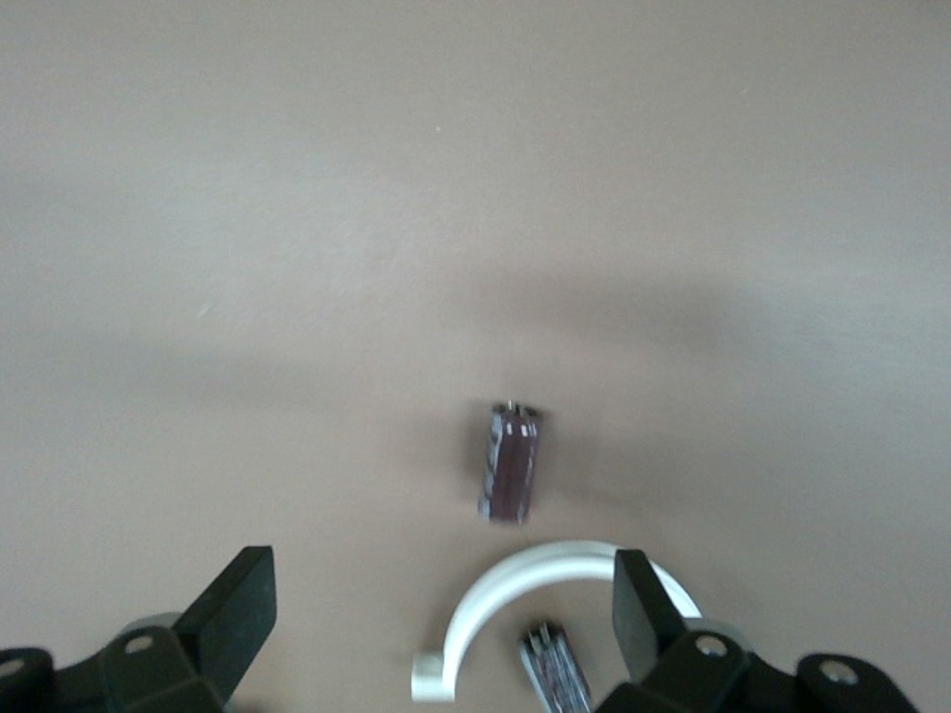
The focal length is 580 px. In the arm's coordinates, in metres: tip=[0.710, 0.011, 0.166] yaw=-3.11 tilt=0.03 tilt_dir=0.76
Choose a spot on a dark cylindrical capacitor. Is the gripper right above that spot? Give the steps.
Dark cylindrical capacitor: pixel (513, 438)
Going straight down, the gripper lands at: (469, 439)
Error right in the image ≈ 0.024 m
Error up in the image ≈ 0.004 m
Image right, in the arm's axes = (cos(yaw), sin(yaw)) = (cos(-3.11), sin(-3.11)) = (-1.000, -0.032)
Image up, in the arm's axes = (-sin(yaw), cos(yaw)) = (0.032, -1.000)
Move = error right × image right + error up × image up = 0.024 × (-1.000, -0.032) + 0.004 × (0.032, -1.000) = (-0.024, -0.005) m
Target = tip + move = (0.710, 0.011) + (-0.024, -0.005) = (0.686, 0.006) m
Distance to move = √((-0.024)² + (-0.005)²) = 0.025 m
Lined up (within 0.02 m)? 0.025 ≥ 0.02, so no
